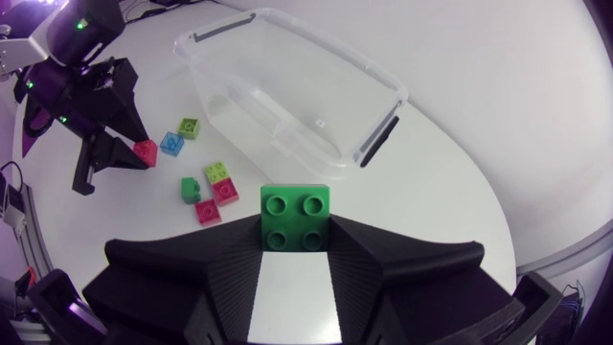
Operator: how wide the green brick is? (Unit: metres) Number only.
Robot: 0.031
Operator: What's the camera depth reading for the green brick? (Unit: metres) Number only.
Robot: 0.096
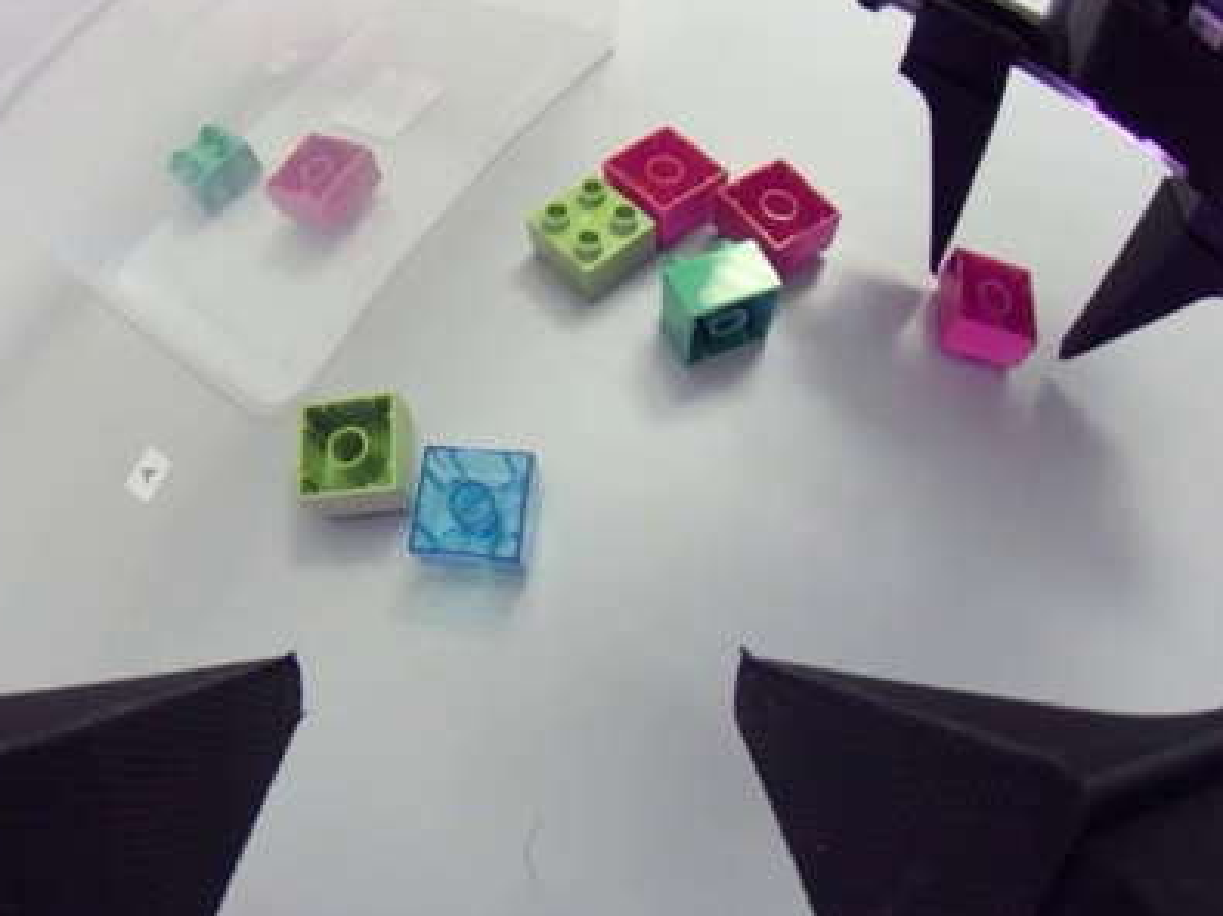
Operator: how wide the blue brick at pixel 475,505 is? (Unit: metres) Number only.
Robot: 0.033
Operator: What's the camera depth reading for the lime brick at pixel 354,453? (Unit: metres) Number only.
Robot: 0.215
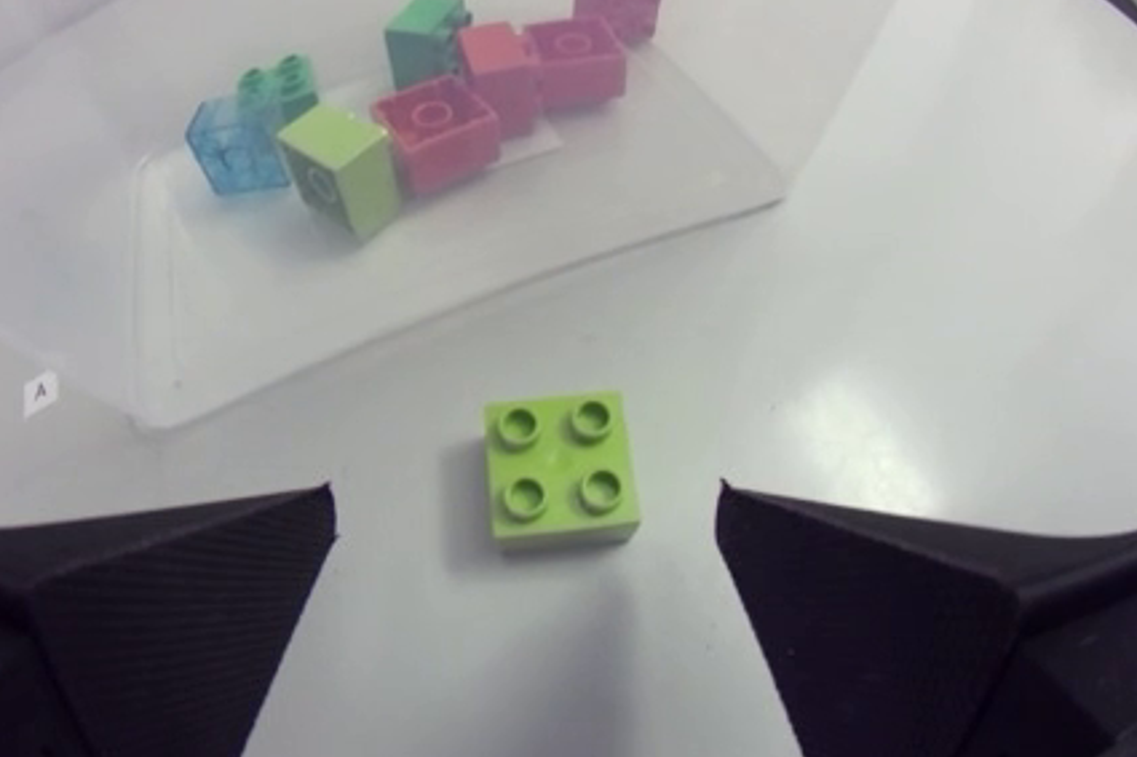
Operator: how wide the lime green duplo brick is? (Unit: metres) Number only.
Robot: 0.032
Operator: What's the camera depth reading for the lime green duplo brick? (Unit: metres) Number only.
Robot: 0.129
